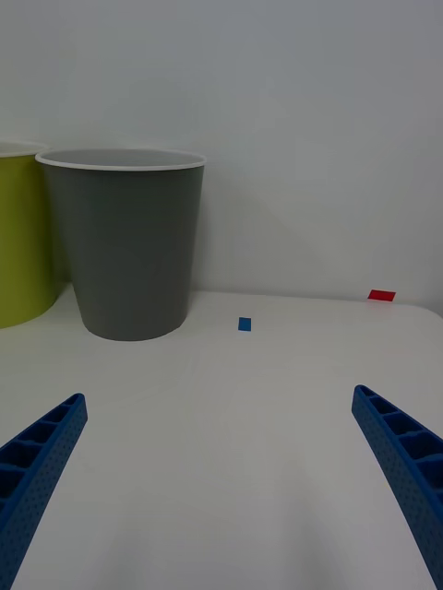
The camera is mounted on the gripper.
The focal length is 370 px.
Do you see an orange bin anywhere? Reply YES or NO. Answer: NO
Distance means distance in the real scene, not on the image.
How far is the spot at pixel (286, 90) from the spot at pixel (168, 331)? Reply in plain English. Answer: About 0.364 m.
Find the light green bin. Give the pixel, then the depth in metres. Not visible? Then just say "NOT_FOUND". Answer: (21, 240), 0.488 m
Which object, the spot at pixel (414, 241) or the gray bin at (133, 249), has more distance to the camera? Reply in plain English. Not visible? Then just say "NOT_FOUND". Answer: It's the spot at pixel (414, 241).
